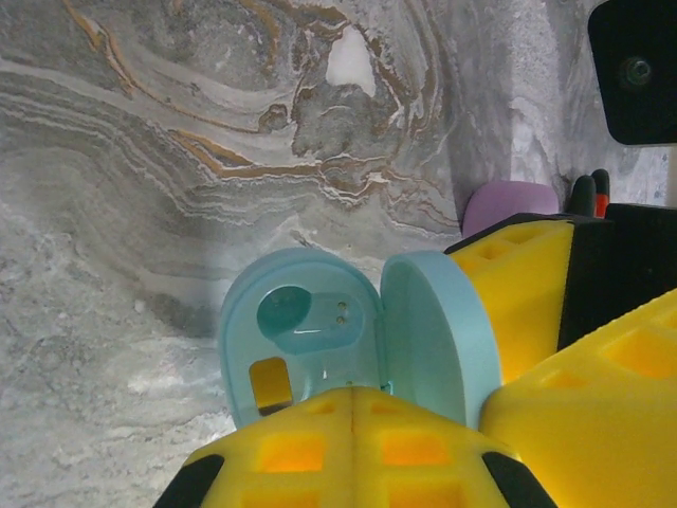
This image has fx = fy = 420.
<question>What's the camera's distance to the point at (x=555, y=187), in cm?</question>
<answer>27.0 cm</answer>
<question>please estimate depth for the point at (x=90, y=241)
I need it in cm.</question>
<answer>8.3 cm</answer>
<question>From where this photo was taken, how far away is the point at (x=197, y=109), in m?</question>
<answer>0.094 m</answer>
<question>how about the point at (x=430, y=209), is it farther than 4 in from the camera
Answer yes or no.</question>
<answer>yes</answer>
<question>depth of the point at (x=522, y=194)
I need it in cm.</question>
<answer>18.0 cm</answer>
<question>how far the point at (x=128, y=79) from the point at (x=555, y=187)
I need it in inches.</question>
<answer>10.3 in</answer>
